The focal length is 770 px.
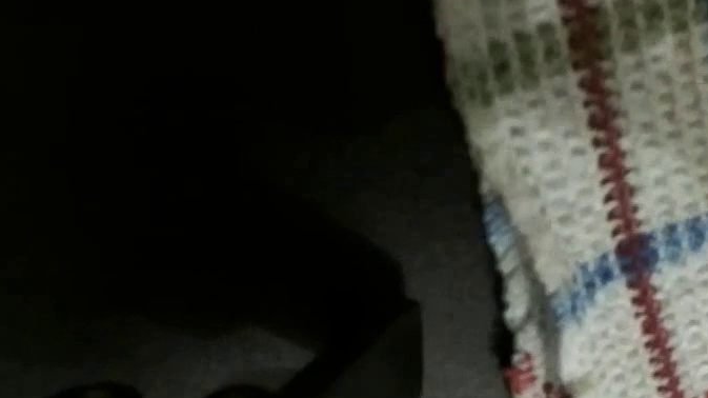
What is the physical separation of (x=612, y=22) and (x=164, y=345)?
9.6 cm

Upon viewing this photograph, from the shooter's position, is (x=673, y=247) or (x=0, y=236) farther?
(x=673, y=247)

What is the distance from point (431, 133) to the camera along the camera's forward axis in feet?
0.443

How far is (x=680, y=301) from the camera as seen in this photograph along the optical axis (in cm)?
15.0

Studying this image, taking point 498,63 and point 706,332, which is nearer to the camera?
point 498,63

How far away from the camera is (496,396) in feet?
0.495

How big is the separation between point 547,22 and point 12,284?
0.096 metres

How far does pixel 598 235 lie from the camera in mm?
143

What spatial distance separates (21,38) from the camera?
11.9 centimetres

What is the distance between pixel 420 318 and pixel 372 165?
3.0 centimetres

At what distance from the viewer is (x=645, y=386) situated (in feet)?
0.493

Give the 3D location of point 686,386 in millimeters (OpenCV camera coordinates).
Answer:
(70, 39, 153)

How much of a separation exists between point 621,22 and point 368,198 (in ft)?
0.180

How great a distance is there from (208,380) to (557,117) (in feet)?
0.252

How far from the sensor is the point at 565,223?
0.140m

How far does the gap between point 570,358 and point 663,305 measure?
1.01 inches

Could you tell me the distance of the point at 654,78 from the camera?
0.452ft

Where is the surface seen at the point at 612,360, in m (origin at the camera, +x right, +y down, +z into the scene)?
(0.051, 0.032, 0.147)

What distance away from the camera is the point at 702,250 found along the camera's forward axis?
0.149 m

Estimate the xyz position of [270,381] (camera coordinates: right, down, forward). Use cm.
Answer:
(-1.4, 3.3, 14.0)
